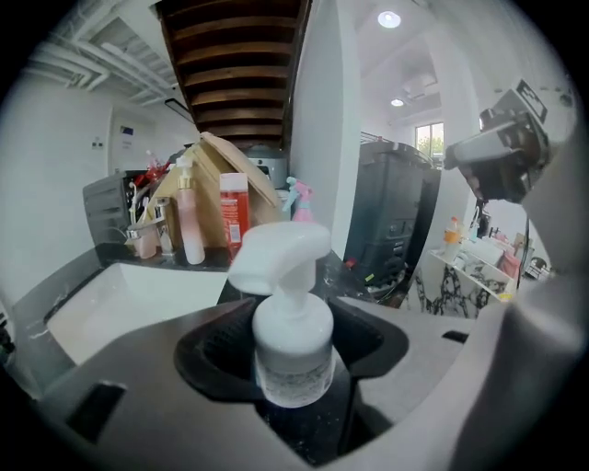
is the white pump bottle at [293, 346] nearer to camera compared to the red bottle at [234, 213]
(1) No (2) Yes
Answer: (2)
